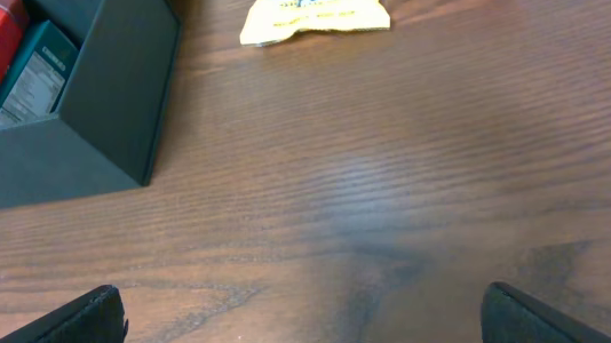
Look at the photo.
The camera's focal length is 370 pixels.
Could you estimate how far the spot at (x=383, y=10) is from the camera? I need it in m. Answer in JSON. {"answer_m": 0.270}
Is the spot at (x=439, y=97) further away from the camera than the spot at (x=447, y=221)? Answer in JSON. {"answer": true}
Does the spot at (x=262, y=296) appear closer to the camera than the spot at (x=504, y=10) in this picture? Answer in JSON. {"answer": true}
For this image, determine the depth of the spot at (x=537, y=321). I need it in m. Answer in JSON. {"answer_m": 0.076}
